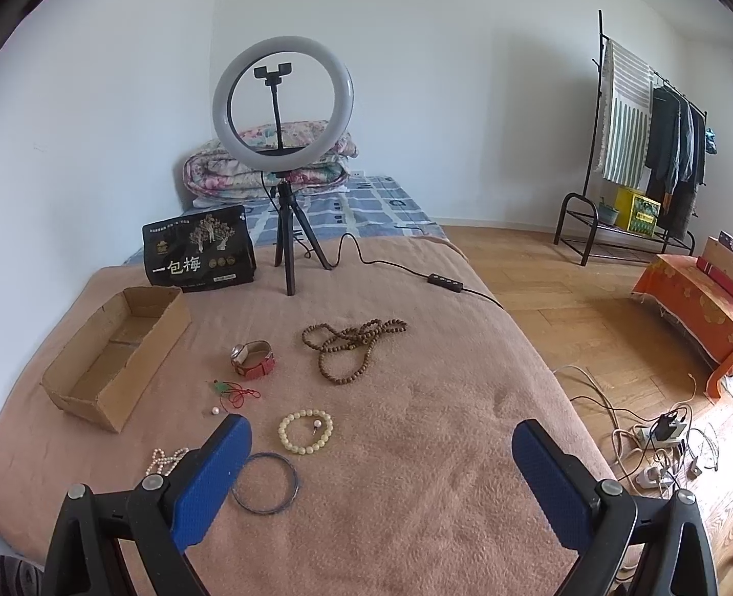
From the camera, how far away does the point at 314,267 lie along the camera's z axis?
0.65 metres

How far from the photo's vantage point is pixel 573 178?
5.781 feet

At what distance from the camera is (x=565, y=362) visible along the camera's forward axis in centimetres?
86.0

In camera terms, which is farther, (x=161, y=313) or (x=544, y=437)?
(x=161, y=313)

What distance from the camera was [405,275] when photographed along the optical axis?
619mm

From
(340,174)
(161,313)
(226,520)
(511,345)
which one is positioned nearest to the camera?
(226,520)

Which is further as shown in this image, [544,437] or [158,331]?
[158,331]

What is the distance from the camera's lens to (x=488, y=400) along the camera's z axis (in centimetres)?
35.1

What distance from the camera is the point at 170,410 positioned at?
32.3cm

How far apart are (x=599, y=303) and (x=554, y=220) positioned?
100.3cm

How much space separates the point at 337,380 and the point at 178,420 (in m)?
0.21

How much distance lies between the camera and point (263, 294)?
558 mm

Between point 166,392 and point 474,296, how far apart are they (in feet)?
1.73

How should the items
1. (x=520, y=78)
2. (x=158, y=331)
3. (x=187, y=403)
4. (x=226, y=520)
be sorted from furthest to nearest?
(x=520, y=78) > (x=158, y=331) > (x=187, y=403) > (x=226, y=520)

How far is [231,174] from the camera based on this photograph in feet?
3.84

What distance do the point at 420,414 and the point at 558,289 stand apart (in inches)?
49.90

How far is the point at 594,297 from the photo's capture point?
122.5 centimetres

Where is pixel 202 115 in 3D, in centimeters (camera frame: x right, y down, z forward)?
(-86.1, -97.4, 128.6)

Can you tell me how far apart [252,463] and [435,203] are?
1832 mm

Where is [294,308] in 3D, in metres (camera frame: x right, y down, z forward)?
(-0.120, 0.017, 0.518)

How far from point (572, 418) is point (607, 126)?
1839mm

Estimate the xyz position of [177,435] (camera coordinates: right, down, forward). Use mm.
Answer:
(-223, 154, 292)

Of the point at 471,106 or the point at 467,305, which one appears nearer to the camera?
the point at 467,305
